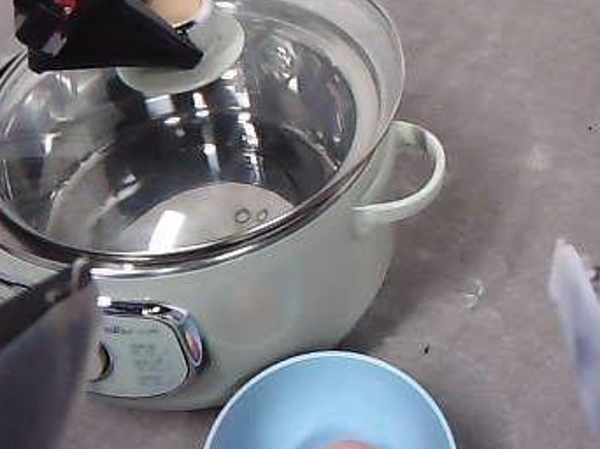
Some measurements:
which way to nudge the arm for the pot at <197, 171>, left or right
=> left
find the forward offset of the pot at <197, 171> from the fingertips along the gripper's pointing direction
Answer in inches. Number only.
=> 14.6
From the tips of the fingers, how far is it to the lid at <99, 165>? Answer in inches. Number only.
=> 15.4
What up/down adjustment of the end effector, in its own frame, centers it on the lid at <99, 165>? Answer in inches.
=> down by 5.1
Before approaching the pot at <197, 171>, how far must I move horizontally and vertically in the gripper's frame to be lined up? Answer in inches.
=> left by 3.6, down by 5.8
